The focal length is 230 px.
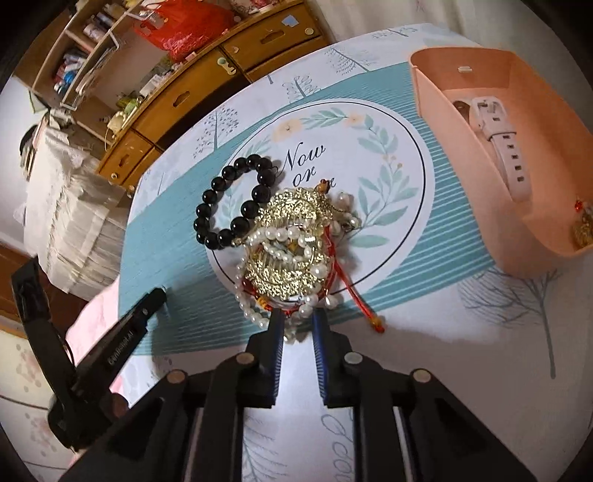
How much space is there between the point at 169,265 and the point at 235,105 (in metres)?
0.253

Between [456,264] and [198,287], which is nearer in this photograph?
[456,264]

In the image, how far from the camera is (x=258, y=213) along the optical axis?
0.176m

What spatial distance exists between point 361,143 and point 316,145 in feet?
0.130

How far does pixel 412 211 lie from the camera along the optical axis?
12.5 cm

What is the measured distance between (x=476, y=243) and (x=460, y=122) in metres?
0.069

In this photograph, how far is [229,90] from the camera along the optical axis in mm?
688

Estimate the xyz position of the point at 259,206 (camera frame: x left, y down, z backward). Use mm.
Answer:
(30, -39, -176)

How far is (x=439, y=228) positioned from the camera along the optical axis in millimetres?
115

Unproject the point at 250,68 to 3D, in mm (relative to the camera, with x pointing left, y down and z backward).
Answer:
(177, -699, -620)

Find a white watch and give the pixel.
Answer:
[500, 137]

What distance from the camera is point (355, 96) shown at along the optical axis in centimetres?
17.9

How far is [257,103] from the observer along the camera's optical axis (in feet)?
0.826

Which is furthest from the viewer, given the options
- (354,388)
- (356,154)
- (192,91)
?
(192,91)

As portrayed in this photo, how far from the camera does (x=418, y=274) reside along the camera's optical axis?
11.4 cm

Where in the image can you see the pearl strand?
[297,315]

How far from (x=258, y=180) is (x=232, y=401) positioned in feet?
0.535

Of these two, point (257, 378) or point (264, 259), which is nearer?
point (257, 378)

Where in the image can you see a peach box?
(526, 122)

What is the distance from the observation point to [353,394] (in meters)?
0.062
